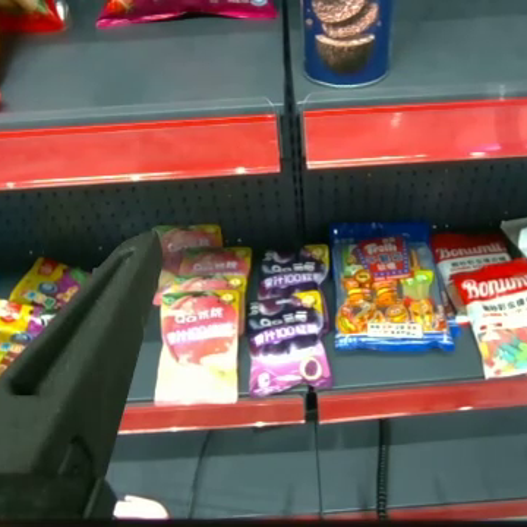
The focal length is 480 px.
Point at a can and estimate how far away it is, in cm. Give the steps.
Position in the image: (346, 24)
Edges: (305, 43), (390, 43)
Apparent size = 390 - 305 = 85 px
True size ~ 6.5 cm
Distance = focal length * true size / apparent size = 480 * 6.5 / 85 = 36.7 cm
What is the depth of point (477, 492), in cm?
98.0
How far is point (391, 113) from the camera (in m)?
0.365
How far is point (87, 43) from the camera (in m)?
0.471
